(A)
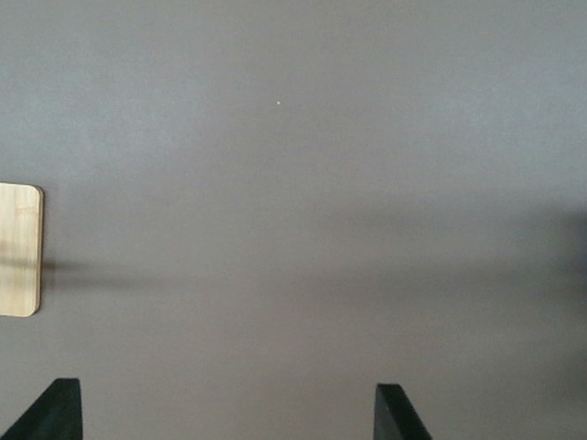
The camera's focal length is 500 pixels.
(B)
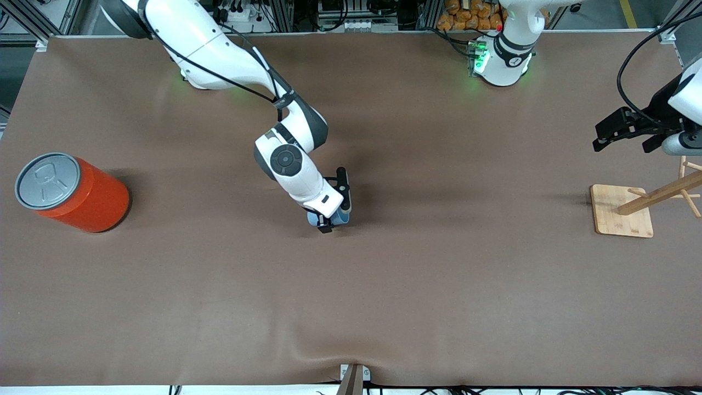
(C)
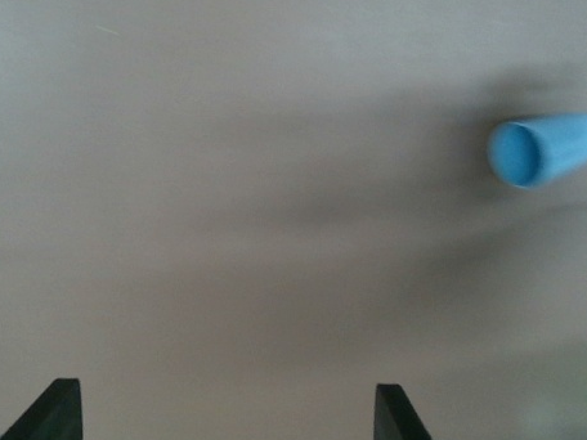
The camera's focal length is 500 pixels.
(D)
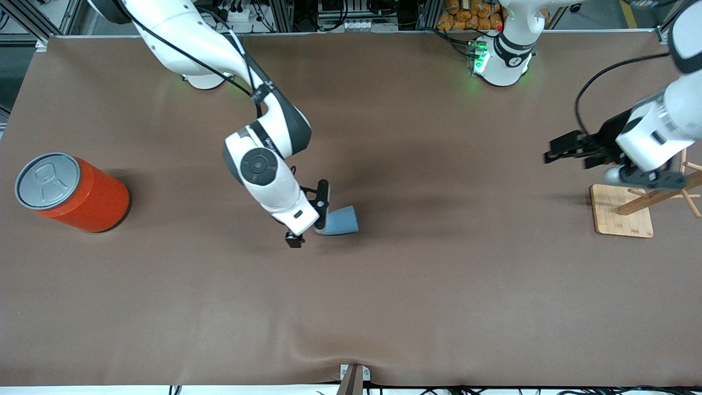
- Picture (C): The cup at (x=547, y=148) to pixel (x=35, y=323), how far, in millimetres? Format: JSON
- {"estimate_mm": 586}
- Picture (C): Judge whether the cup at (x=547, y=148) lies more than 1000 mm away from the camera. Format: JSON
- {"estimate": false}
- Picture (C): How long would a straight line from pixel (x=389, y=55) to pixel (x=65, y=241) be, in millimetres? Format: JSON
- {"estimate_mm": 400}
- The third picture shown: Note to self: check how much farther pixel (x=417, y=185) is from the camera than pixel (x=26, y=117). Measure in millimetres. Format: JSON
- {"estimate_mm": 155}
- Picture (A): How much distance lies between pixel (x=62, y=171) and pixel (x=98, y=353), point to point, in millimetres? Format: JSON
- {"estimate_mm": 228}
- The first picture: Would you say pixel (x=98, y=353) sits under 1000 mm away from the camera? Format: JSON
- {"estimate": true}
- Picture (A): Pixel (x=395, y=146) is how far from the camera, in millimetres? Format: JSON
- {"estimate_mm": 609}
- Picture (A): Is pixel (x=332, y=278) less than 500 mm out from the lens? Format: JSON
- {"estimate": false}
